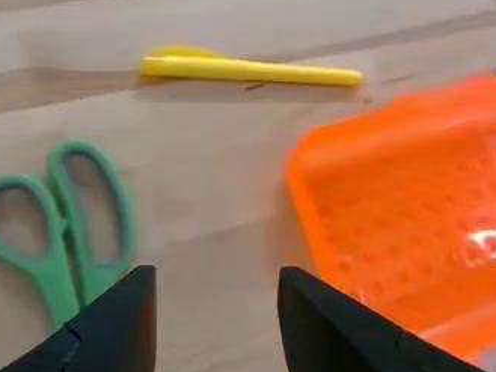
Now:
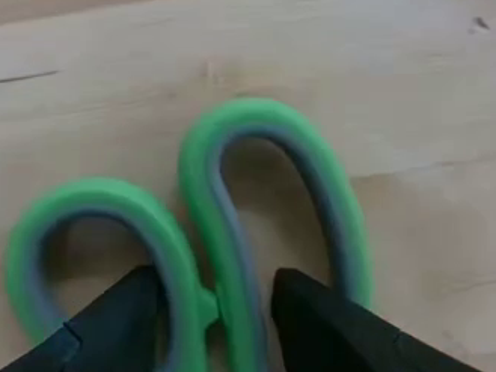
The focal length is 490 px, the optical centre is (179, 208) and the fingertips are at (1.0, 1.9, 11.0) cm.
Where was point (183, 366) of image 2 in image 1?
[55, 251]
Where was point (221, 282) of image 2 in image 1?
[68, 214]
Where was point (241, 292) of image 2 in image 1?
[76, 218]
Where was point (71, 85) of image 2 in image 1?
out of view
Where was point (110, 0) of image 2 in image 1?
[6, 110]
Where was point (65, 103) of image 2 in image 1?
out of view
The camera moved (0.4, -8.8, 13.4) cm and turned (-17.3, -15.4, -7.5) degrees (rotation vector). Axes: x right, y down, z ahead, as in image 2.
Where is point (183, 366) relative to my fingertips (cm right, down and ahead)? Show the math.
Same point in image 1: (55, 251)
Lens distortion: small
Without the rotation = (55, 251) rotated by (17.3, 15.4, 7.5) degrees = (194, 94)
Parallax in y = 94 − 366 = -272 px
Pixels from centre = 94 − 208 = -114 px
Depth = (focal length × move down − pixels from centre × move ahead) ÷ parallax = (490 × (-8.8) − (-114) × 13.4) ÷ (-272) = (-4312 − (-1527.6)) ÷ (-272) = -2784.4 ÷ (-272) = 10.2 cm
Right of the camera = (x − centre x) × depth ÷ focal length = (183 − 179) × 10.2 ÷ 490 = 0.1 cm
Down from the camera = (y − centre y) × depth ÷ focal length = (366 − 208) × 10.2 ÷ 490 = 3.3 cm
Offset = (right, down, depth) − fingertips = (0.1, 3.3, 10.2) − (1.0, 1.9, 11.0) = (-0.9, 1.4, -0.8) cm
Would the fingertips close on that exact spot? maybe
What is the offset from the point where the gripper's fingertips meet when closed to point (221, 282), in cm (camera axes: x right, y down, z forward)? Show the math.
Same point in image 1: (68, 214)
Lens distortion: small
Without the rotation = (68, 214) rotated by (17.3, 15.4, 7.5) degrees = (210, 57)
Parallax in y = 57 − 282 = -225 px
Pixels from centre = 57 − 208 = -151 px
Depth = (focal length × move down − pixels from centre × move ahead) ÷ parallax = (490 × (-8.8) − (-151) × 13.4) ÷ (-225) = (-4312 − (-2023.4)) ÷ (-225) = -2288.6 ÷ (-225) = 10.2 cm
Right of the camera = (x − centre x) × depth ÷ focal length = (221 − 179) × 10.2 ÷ 490 = 0.9 cm
Down from the camera = (y − centre y) × depth ÷ focal length = (282 − 208) × 10.2 ÷ 490 = 1.5 cm
Offset = (right, down, depth) − fingertips = (0.9, 1.5, 10.2) − (1.0, 1.9, 11.0) = (-0.1, -0.4, -0.8) cm
Would the fingertips close on that exact spot? yes
